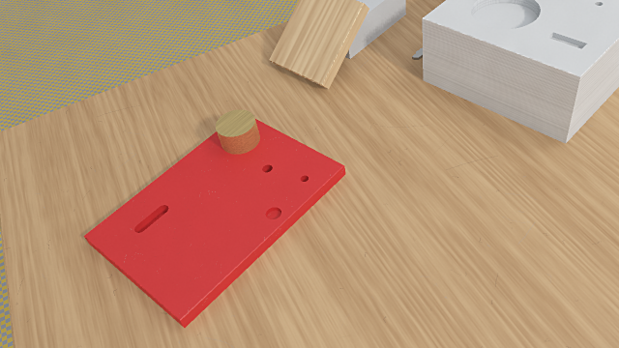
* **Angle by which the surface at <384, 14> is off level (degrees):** 90
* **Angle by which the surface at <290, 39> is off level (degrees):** 37
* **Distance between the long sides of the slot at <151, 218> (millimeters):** 9
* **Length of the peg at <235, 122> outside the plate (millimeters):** 19
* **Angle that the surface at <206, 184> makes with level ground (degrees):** 0
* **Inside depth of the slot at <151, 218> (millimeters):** 7
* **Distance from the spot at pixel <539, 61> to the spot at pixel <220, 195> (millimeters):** 248
